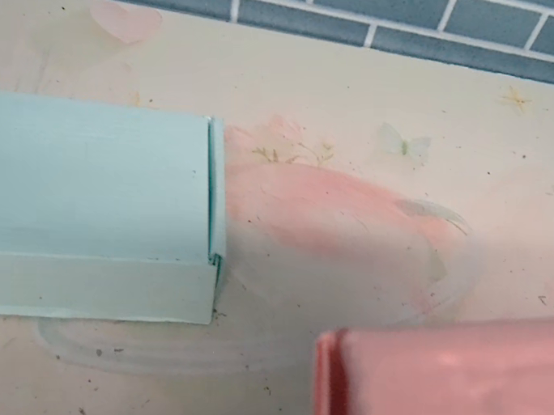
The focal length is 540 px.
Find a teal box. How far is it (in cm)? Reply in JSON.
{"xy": [36, 205], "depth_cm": 26.0}
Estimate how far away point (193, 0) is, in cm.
47.6
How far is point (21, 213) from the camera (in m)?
0.26
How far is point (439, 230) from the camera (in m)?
0.38
